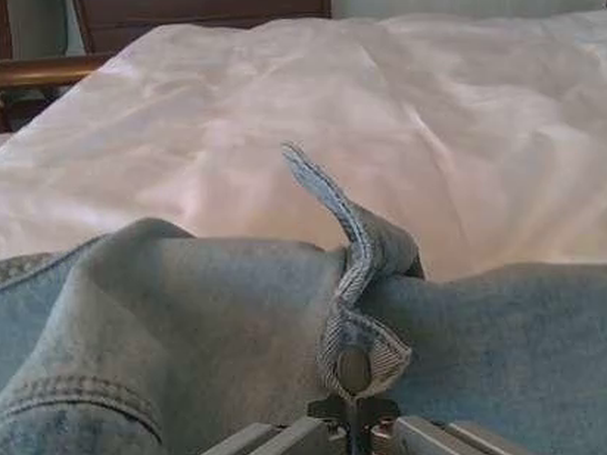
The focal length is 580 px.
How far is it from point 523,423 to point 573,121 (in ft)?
1.313

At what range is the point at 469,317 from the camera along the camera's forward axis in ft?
0.763

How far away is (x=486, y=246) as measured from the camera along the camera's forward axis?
0.413 m

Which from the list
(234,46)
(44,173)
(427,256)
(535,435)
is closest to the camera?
(535,435)

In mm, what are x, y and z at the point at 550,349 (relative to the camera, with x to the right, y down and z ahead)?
(100, 49, 229)

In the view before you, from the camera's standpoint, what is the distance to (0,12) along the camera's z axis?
2462mm

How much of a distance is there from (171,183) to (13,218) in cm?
12.0

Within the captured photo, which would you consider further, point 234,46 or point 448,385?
point 234,46

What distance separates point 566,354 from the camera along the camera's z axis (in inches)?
8.98

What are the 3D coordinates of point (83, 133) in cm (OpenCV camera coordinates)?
(-24.3, -10.3, 65.5)

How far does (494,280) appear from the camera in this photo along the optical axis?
9.41 inches

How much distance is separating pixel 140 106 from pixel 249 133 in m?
0.195

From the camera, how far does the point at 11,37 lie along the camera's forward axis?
2.515m

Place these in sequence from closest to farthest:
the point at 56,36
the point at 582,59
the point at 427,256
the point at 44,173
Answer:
1. the point at 427,256
2. the point at 44,173
3. the point at 582,59
4. the point at 56,36

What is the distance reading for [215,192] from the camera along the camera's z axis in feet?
1.474

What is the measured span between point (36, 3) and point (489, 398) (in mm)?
2947

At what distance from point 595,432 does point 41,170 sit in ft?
1.611

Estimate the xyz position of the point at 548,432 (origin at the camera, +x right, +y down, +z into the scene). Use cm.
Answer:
(9.6, 8.0, 21.9)

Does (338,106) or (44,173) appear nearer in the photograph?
(44,173)

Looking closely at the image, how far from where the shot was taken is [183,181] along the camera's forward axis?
47.9 cm

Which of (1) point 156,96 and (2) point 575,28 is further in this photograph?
(2) point 575,28

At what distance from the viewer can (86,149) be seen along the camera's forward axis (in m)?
0.601

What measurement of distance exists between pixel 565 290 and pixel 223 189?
11.02 inches
